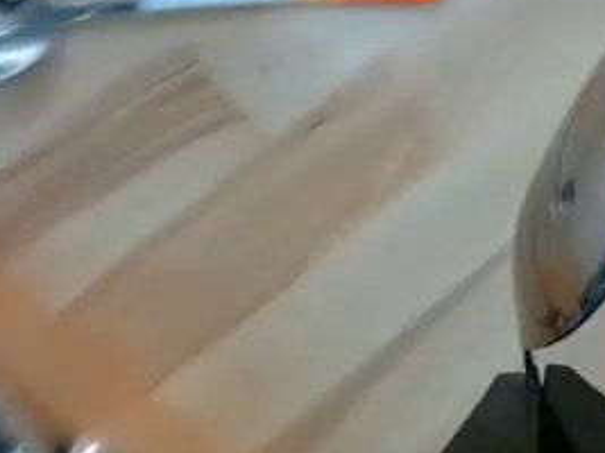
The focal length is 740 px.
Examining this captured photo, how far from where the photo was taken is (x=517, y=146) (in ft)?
0.88

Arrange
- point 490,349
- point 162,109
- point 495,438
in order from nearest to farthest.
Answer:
point 495,438 → point 162,109 → point 490,349

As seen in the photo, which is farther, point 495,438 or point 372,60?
point 372,60

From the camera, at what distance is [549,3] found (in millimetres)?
256

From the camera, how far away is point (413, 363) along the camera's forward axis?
285 mm

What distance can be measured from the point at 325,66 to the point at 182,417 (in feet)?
0.44

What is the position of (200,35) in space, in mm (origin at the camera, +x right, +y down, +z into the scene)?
(-30, -59, 243)

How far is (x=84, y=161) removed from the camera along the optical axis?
0.815 feet

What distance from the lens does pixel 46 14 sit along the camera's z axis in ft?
0.77

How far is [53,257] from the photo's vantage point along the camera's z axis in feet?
0.83

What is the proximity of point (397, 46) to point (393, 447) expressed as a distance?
0.16 meters

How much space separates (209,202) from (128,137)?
0.03m

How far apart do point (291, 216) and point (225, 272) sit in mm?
30

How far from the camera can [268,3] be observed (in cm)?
24.3

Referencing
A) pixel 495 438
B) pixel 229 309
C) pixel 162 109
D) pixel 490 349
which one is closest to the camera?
pixel 495 438

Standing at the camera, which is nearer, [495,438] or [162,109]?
[495,438]

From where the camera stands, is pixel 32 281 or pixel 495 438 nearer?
pixel 495 438

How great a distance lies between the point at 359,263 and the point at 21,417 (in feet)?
0.40

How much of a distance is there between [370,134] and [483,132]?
43 mm

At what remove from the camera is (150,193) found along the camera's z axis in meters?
0.25

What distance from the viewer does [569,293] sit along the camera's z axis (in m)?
0.10

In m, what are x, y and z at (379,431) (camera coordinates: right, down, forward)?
(0.031, 0.082, 0.290)

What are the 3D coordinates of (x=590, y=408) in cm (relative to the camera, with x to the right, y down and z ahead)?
(3.5, 2.2, 8.4)
